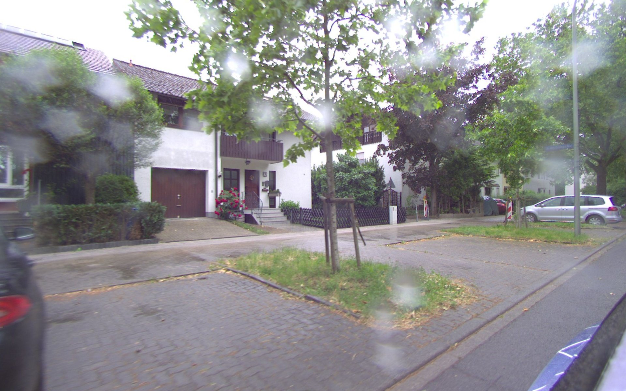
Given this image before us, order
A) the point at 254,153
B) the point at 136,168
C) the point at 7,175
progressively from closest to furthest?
1. the point at 136,168
2. the point at 7,175
3. the point at 254,153

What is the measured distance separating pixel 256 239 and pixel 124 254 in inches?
160

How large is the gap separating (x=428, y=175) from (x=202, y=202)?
548 inches

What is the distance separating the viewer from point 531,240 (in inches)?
442

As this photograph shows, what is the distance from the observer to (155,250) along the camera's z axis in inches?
339

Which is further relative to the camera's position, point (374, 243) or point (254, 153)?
point (254, 153)

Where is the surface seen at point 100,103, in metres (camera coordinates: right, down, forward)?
(-6.11, -2.51, 9.49)

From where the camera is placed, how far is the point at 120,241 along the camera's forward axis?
9261 millimetres

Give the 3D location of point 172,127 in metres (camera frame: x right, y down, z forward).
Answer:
(-5.92, -2.67, 14.10)

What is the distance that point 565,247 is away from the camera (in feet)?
31.4

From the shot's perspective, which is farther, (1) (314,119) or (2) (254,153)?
(2) (254,153)

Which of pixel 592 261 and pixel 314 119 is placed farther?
pixel 592 261

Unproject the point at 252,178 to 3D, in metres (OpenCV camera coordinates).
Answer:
(-3.13, -0.71, 18.10)

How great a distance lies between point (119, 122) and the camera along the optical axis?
9849 millimetres

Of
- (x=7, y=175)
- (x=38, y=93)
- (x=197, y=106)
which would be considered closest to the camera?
(x=197, y=106)

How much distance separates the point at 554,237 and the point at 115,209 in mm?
13976

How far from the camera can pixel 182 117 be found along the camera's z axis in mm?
14430

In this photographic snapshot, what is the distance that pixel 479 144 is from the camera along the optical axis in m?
13.5

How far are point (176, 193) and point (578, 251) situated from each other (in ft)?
47.4

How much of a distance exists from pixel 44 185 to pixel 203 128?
8645mm

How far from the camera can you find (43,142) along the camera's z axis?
880 centimetres

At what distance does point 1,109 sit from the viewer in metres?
8.08

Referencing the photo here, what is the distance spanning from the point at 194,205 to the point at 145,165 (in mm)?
3842
